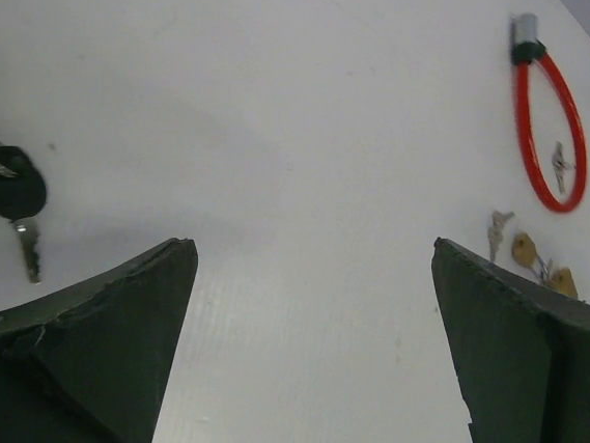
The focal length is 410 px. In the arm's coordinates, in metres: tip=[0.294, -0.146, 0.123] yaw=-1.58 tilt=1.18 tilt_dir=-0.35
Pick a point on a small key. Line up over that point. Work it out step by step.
Small key: pixel (17, 198)
Where the gripper would land: (197, 255)
Offset right in the picture ~ -0.087 m
Offset up in the picture ~ 0.020 m
Picture right, in the arm's axes = (cos(yaw), sin(yaw)) = (cos(-1.58), sin(-1.58)) = (-0.009, -1.000)
Picture up, in the arm's axes = (-sin(yaw), cos(yaw)) = (1.000, -0.009)
Move = offset right * picture right + offset up * picture up = -0.087 * (-0.009, -1.000) + 0.020 * (1.000, -0.009) = (0.021, 0.087) m
Target = tip + move = (0.294, -0.146) + (0.021, 0.087) = (0.315, -0.059) m
Length of the move = sqrt(0.021**2 + 0.087**2) = 0.089 m
Lined up already (within 0.02 m)? 0.089 >= 0.02, so no
